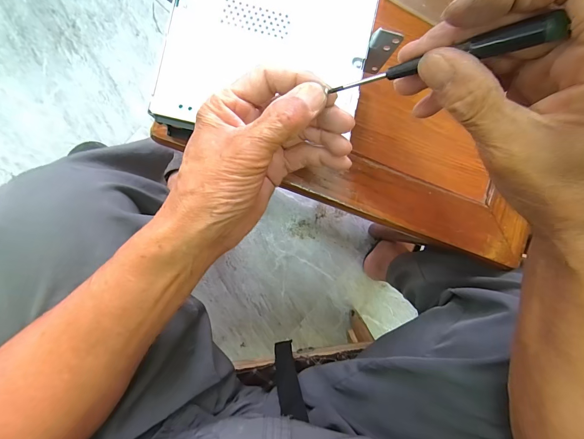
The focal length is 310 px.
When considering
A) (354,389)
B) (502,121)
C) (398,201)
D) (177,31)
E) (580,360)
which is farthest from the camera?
(354,389)

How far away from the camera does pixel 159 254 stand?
0.201m

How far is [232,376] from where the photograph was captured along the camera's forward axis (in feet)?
1.316

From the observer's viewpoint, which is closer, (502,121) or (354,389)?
(502,121)

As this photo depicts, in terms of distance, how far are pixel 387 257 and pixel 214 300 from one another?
1.378ft

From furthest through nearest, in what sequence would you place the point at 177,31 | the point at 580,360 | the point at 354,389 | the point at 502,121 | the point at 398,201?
the point at 354,389
the point at 398,201
the point at 177,31
the point at 580,360
the point at 502,121

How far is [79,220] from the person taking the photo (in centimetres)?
24.4

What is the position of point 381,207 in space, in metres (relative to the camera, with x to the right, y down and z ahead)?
(0.100, -0.013, 0.334)

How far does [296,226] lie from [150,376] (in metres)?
0.496

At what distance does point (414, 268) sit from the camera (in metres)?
0.499

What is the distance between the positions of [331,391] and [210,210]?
330 mm

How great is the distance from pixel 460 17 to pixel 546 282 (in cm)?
17.1

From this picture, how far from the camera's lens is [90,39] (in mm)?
696

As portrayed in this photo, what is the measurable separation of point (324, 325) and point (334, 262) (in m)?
0.158

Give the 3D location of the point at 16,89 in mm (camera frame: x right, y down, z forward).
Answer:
(-605, -288, 695)

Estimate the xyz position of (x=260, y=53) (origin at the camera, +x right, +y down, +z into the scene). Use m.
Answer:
(-0.027, -0.149, 0.271)

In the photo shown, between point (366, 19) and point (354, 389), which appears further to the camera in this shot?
point (354, 389)

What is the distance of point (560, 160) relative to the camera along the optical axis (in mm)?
133

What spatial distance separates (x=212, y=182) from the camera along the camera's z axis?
0.615 feet

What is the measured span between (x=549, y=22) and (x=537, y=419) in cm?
26.6

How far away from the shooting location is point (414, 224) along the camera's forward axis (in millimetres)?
335

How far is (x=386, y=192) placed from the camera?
333mm
